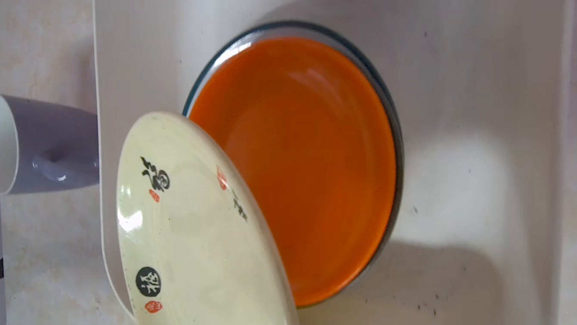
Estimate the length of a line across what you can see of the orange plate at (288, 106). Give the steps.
Physical span ≈ 13.5 cm
Opposite edges: (249, 47), (370, 258)
Apparent span = √((370 - 249)² + (258 - 47)²) = 243 px
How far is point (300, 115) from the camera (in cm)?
18.0
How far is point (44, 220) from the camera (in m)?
0.421
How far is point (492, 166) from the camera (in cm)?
16.0
